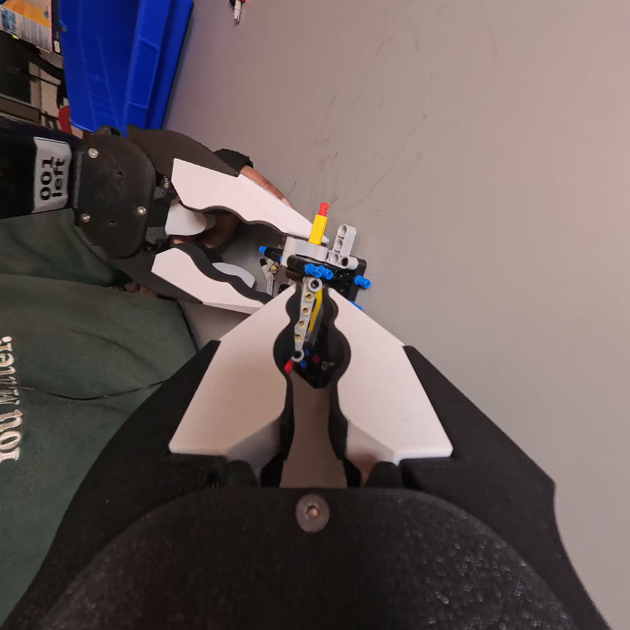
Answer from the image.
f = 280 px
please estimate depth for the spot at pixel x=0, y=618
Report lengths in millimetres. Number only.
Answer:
181
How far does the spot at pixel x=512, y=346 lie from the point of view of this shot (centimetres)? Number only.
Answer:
11.7
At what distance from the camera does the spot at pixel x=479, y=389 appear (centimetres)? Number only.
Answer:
12.6
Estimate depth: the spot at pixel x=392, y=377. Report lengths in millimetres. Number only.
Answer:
82
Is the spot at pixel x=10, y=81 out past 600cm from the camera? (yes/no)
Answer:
No
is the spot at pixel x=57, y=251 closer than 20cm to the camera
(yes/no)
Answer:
No
